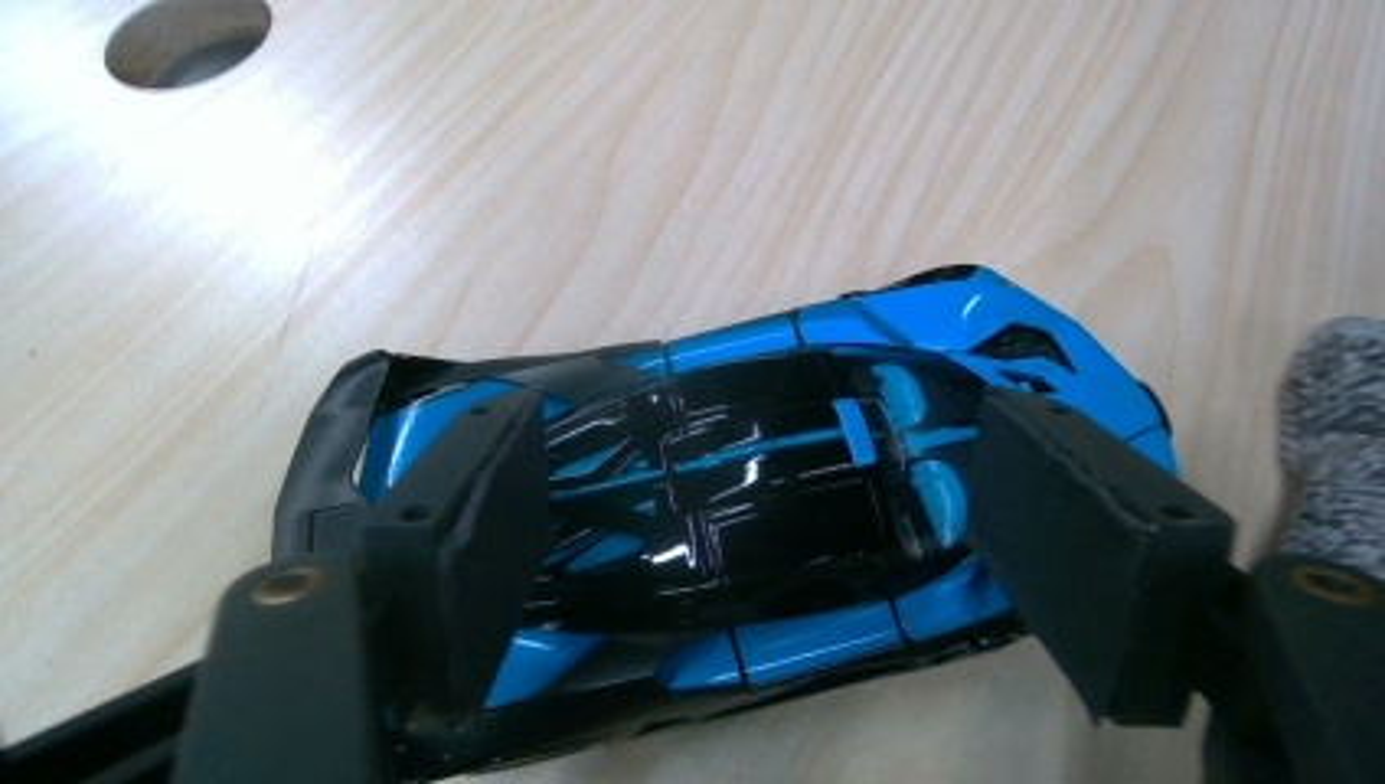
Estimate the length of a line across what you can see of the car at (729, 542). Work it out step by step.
True span ≈ 6.2 cm
Edges: (698, 335), (754, 703)
Span in pixels = √((754 − 698)² + (703 − 335)²) = 372 px
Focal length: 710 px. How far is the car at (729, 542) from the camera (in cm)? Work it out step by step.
Distance from the camera = focal length × true span ÷ span in pixels = 710 × 6.2 ÷ 372 = 11.8 cm
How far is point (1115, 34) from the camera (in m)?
0.206
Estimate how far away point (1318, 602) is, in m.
0.061
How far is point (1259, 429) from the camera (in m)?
0.146
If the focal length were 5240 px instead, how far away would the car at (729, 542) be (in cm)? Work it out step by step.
Distance from the camera = focal length × true span ÷ span in pixels = 5240 × 6.2 ÷ 372 = 87.3 cm
